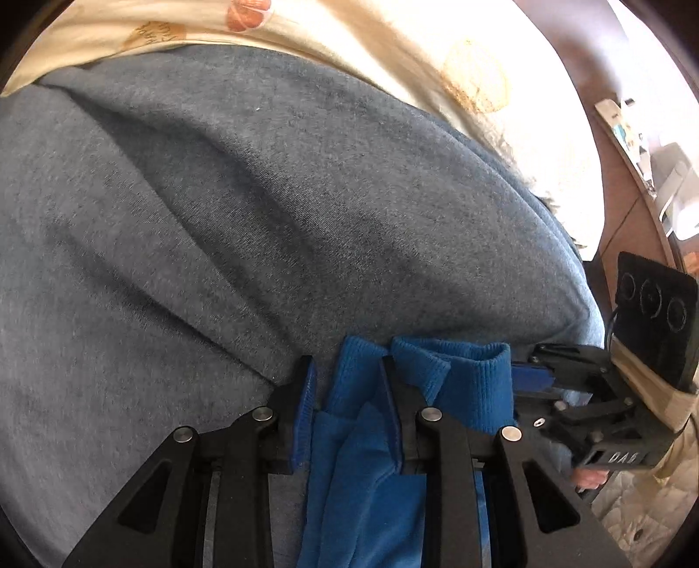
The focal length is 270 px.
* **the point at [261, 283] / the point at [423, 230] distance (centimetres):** 7.2
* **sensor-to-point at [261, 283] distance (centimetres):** 10.4
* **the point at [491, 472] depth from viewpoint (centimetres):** 6.1
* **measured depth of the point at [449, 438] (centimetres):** 6.6
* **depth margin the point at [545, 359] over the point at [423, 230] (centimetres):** 4.1
